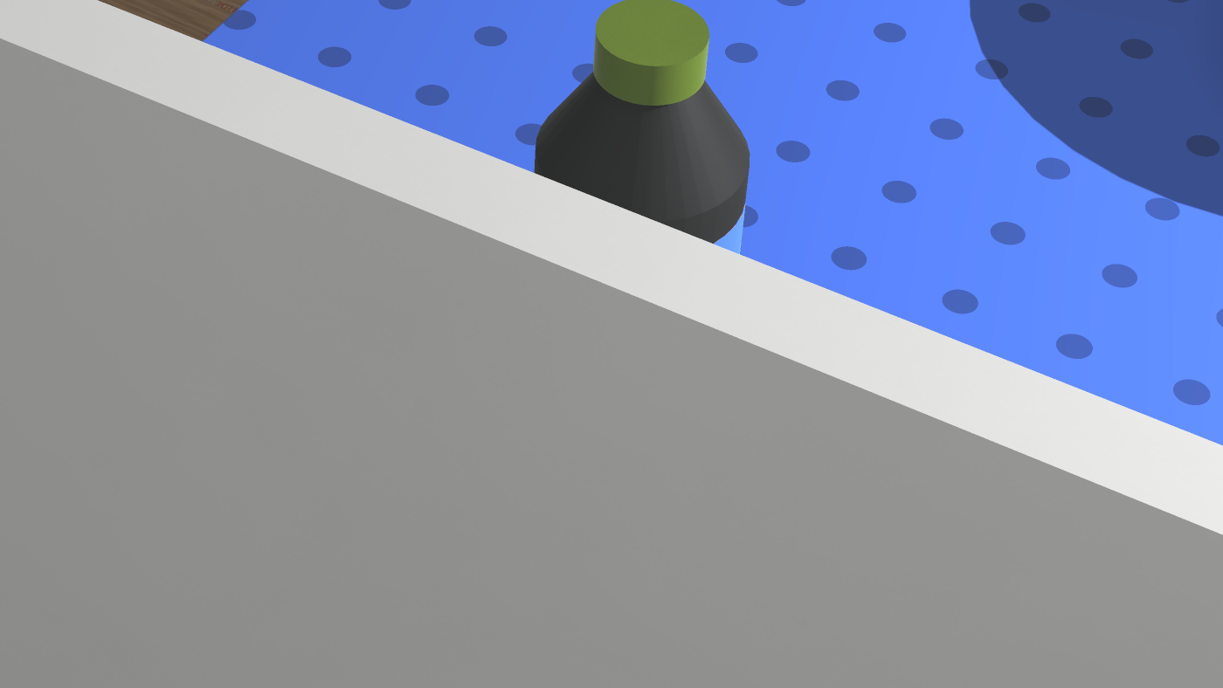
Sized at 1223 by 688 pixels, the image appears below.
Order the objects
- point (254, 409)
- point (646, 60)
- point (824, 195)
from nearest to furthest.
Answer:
point (254, 409)
point (646, 60)
point (824, 195)

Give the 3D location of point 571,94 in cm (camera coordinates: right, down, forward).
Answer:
(-1.1, -6.7, 78.3)

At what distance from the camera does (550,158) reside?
778mm

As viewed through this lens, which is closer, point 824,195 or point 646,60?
point 646,60

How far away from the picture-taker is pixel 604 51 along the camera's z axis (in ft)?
2.476

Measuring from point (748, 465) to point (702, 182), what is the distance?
253 millimetres

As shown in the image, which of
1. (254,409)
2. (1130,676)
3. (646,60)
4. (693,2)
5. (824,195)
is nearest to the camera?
(1130,676)

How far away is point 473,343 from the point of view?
0.542m

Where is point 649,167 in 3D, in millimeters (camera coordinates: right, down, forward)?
(10, -47, 764)

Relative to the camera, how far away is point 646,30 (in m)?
0.760

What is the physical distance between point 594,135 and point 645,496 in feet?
0.781

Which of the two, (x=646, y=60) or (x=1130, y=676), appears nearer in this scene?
(x=1130, y=676)

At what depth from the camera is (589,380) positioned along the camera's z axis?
532 mm

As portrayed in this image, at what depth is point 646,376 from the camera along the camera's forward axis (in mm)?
524

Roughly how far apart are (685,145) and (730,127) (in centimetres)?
2.2

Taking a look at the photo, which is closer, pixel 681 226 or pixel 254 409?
pixel 254 409

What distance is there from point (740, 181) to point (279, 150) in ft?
0.858

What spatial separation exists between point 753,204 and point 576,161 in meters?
0.158

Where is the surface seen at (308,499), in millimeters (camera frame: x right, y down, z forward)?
(-62, 32, 597)

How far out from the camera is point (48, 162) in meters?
0.573

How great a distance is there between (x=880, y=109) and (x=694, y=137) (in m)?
0.204

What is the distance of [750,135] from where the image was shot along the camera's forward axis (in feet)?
3.097

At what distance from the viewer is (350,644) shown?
621 millimetres
